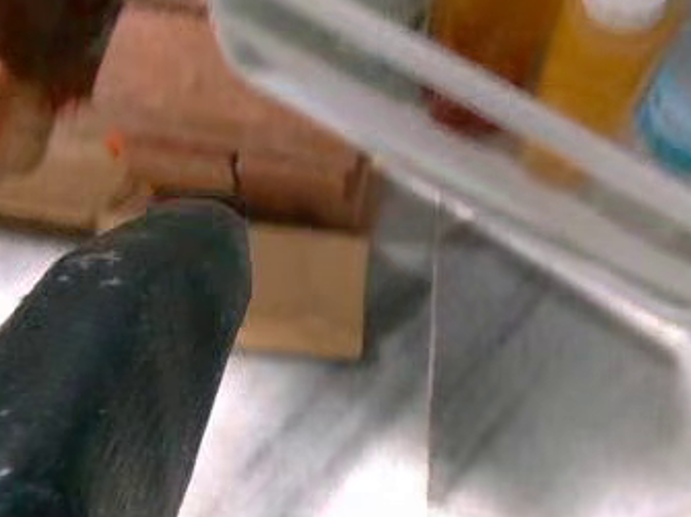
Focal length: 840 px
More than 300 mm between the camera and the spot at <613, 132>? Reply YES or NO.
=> YES
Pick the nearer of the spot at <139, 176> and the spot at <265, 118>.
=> the spot at <265, 118>
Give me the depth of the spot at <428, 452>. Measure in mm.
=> About 735 mm.
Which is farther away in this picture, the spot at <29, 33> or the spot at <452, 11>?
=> The spot at <29, 33> is the more distant one.
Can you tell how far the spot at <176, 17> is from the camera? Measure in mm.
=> The depth is 679 mm.
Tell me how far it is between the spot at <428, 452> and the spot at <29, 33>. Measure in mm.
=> approx 554 mm
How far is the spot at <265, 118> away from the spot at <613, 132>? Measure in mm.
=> Looks like 307 mm.
